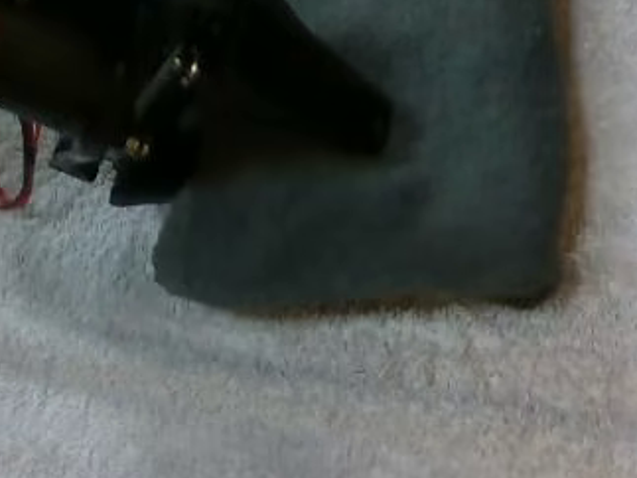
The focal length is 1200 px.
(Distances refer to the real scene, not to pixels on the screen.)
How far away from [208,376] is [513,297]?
0.372 ft

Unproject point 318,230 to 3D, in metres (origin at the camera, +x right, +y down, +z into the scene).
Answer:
(0.000, -0.003, 0.442)

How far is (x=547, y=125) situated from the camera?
0.43 metres

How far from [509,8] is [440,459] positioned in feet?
0.55

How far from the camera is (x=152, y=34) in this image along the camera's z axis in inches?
14.84

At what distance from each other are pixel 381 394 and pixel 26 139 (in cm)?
19.4

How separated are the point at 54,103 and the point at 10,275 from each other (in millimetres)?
124

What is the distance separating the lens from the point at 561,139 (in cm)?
42.3

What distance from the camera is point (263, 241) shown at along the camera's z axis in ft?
1.47

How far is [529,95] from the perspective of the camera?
1.418ft

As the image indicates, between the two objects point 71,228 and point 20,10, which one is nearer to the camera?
point 20,10

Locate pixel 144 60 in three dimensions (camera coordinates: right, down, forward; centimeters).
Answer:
(-5.6, -5.7, 38.1)

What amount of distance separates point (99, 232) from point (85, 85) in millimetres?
109

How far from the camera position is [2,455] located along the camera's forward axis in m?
0.45

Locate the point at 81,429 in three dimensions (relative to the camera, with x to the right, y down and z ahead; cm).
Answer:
(-8.8, 7.1, 44.7)

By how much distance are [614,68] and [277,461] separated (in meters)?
0.18

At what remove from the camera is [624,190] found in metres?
0.41

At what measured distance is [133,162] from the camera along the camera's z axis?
0.42m

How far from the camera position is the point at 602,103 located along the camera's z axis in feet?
1.39
